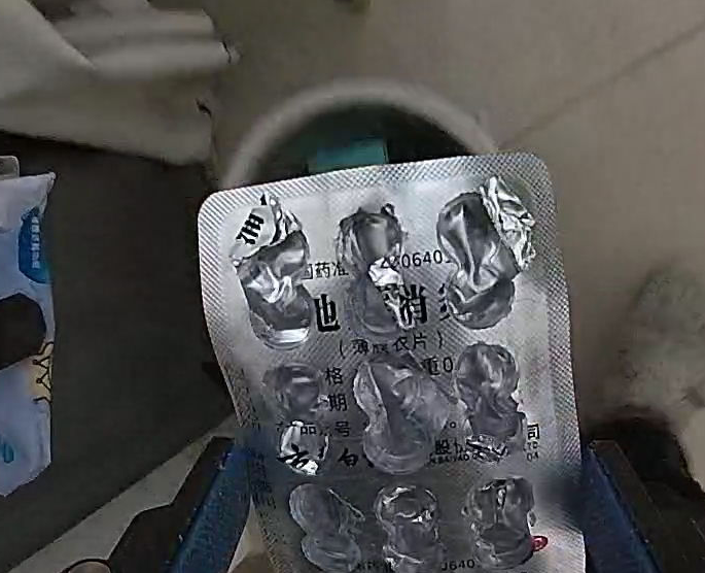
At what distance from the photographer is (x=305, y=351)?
12.3 cm

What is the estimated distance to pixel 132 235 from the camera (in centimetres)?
66.2

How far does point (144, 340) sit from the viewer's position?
645 mm

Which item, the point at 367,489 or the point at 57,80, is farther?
the point at 57,80

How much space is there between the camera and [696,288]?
57.6cm

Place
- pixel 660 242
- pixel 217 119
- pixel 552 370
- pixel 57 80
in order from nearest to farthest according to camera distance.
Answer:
pixel 552 370, pixel 57 80, pixel 660 242, pixel 217 119

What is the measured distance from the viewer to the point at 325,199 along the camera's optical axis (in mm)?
118

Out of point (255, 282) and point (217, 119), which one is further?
point (217, 119)

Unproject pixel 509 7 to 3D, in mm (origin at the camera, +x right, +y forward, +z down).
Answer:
(162, 614, -295)

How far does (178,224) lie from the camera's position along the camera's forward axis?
0.734 metres

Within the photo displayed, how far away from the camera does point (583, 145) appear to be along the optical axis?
61.5cm

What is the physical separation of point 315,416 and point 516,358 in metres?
0.041

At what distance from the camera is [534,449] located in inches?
4.56

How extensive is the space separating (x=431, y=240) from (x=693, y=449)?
65.6 cm

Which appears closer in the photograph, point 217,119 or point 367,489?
point 367,489

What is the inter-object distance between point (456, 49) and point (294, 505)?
0.607 meters

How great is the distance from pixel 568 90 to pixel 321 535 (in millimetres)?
591

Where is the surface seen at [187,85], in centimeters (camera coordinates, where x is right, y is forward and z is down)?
(-19.4, 69.9, -23.1)

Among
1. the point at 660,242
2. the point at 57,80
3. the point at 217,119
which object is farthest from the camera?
the point at 217,119

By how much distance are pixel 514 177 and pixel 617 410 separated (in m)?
0.572

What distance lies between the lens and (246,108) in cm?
73.9

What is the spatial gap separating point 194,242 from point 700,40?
61.4 cm

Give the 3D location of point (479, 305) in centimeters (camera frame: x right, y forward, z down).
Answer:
(2.3, 11.4, 0.3)
